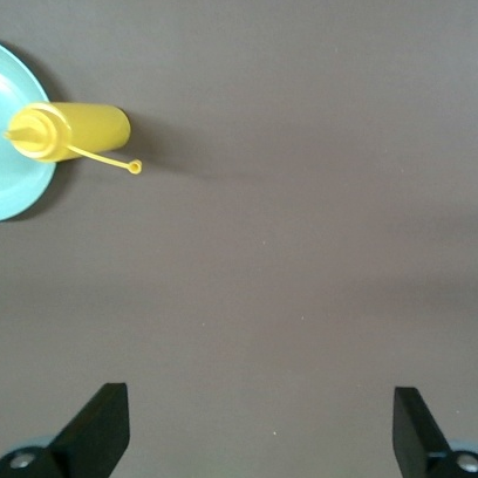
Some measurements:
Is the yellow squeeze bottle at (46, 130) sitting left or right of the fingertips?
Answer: Left.
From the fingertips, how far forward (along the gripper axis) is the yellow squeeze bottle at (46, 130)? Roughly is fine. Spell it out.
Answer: One hundred ninety-eight millimetres.
